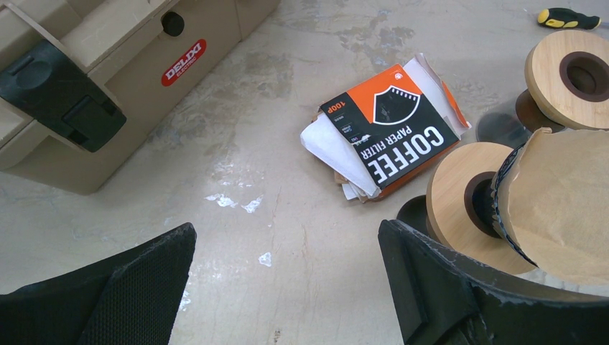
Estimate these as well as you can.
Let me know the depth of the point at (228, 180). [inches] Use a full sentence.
From where the picture was taken, the point at (228, 180) is about 16.0 inches away.
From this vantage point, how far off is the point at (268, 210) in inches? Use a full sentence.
Along the camera's viewing axis, the point at (268, 210) is 15.7 inches out.
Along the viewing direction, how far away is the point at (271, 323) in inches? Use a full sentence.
The camera is separated from the point at (271, 323) by 14.1 inches.
